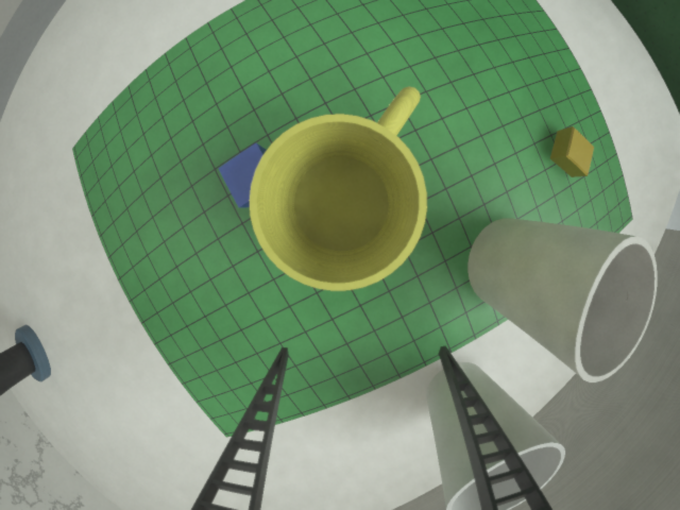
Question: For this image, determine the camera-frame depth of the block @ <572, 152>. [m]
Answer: The camera is separated from the block @ <572, 152> by 0.147 meters.

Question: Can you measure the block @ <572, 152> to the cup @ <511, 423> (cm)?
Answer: The distance from the block @ <572, 152> to the cup @ <511, 423> is 18.9 centimeters.

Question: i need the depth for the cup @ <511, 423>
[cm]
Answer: The depth of the cup @ <511, 423> is 11.4 centimeters.

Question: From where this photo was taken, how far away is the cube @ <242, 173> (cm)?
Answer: The camera is separated from the cube @ <242, 173> by 15.2 centimeters.

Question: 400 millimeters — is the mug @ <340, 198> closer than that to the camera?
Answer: Yep.

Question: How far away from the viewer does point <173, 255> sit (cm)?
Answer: The distance from the camera to point <173, 255> is 19.0 centimeters.

